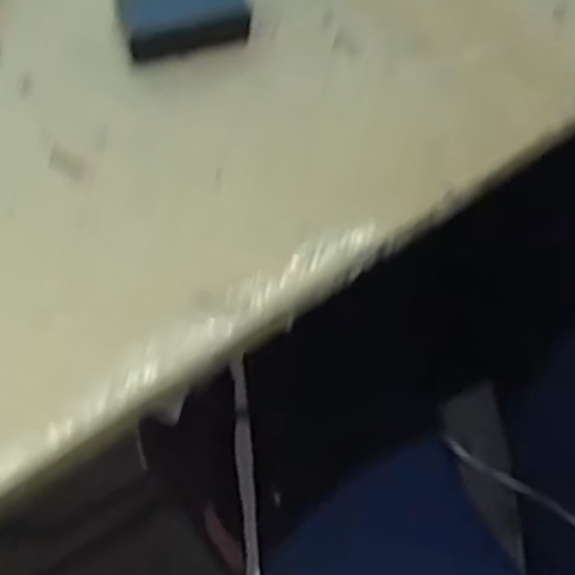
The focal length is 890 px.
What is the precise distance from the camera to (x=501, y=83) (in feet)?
1.188

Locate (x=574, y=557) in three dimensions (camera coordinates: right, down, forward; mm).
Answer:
(140, 134, 456)

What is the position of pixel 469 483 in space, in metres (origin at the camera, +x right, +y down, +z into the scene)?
(0.094, 0.103, 0.481)

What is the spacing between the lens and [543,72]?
365mm

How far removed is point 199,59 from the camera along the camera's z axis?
352 millimetres

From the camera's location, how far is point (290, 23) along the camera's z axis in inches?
14.16

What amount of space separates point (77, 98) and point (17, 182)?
4.2cm

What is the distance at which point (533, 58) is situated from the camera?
14.39 inches

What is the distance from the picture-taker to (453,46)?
364 millimetres

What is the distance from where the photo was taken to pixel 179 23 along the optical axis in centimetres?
34.2

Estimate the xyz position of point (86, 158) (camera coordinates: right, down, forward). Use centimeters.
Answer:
(-7.5, -4.8, 32.8)

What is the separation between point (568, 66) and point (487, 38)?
3.3cm

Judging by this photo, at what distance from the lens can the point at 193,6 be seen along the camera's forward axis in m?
0.344

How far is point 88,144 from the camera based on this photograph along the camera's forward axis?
33.0 centimetres
